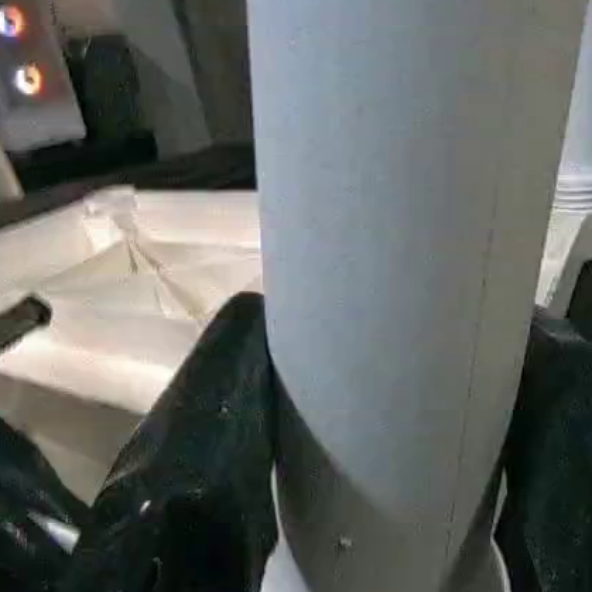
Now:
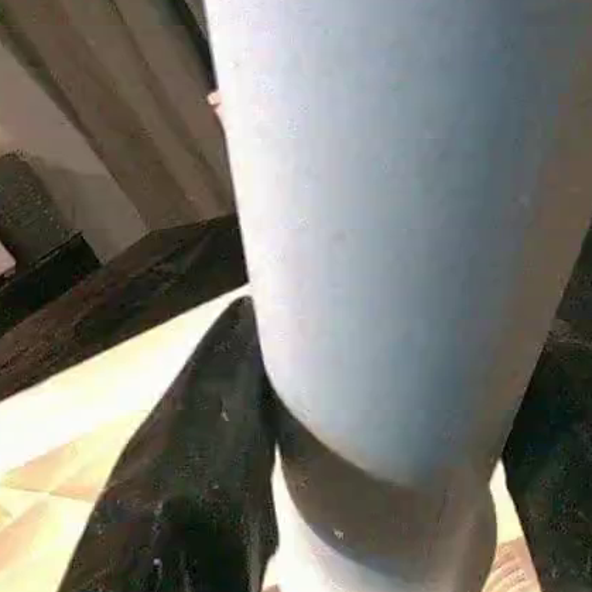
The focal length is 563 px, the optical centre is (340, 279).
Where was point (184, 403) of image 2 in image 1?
on the gripper
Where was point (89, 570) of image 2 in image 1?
on the gripper
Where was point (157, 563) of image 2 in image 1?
on the gripper
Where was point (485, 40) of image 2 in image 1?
out of view
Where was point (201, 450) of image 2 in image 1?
on the gripper
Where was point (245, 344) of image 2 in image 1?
on the gripper
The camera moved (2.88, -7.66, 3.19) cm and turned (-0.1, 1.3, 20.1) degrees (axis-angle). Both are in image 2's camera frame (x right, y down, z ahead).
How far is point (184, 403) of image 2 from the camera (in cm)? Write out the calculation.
Match in image 1: it moves with the camera, so can't triangulate
Estimated depth: about 7.4 cm
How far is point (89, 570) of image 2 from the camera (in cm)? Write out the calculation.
Match in image 1: it moves with the camera, so can't triangulate
Estimated depth: about 5.6 cm
